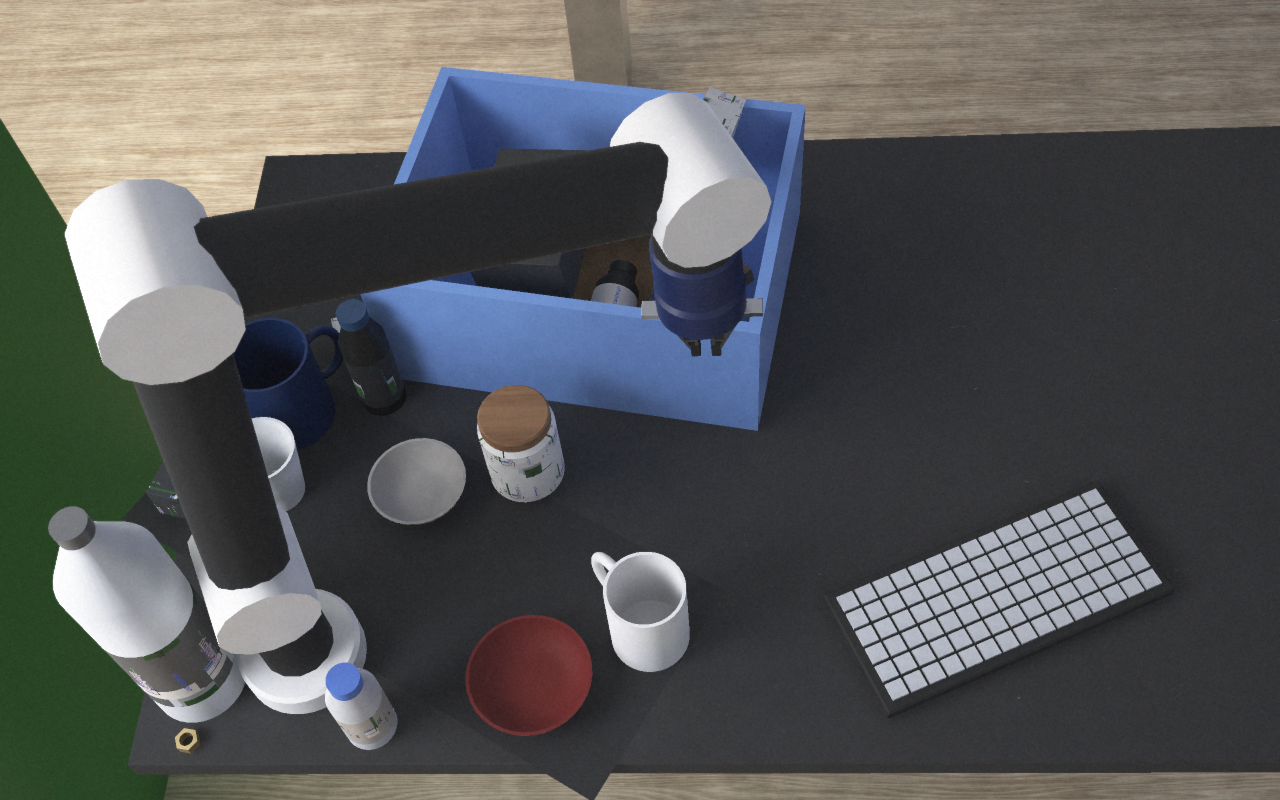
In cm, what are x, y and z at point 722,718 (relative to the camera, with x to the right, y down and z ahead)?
(7.5, 29.1, 125.5)

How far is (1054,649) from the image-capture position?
1.272m

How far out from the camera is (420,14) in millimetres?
3033

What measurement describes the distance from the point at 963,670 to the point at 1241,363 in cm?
47.3

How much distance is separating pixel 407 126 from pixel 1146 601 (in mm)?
1983

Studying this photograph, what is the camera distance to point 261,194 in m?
1.646

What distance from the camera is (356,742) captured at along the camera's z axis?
1.246 meters

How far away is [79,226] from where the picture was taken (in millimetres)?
847

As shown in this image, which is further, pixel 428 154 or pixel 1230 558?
pixel 428 154

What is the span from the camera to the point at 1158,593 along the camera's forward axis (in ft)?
4.204

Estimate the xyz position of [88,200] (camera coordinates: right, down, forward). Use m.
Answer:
(-0.342, -0.124, 0.851)

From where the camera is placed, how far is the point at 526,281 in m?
1.373

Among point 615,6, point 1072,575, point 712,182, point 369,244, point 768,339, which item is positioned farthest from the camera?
point 615,6

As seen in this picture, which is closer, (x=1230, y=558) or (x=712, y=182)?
(x=712, y=182)

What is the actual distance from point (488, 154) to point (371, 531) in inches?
18.67

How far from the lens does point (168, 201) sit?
0.854 m

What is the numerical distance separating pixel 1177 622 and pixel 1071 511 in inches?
5.47
